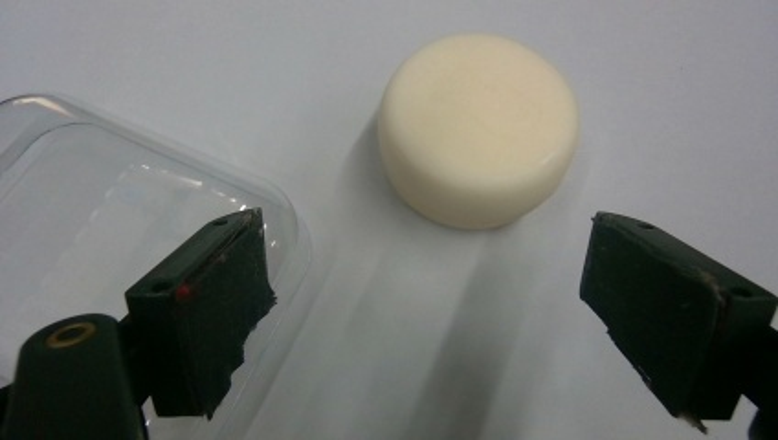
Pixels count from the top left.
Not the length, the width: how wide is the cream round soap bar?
6.2cm.
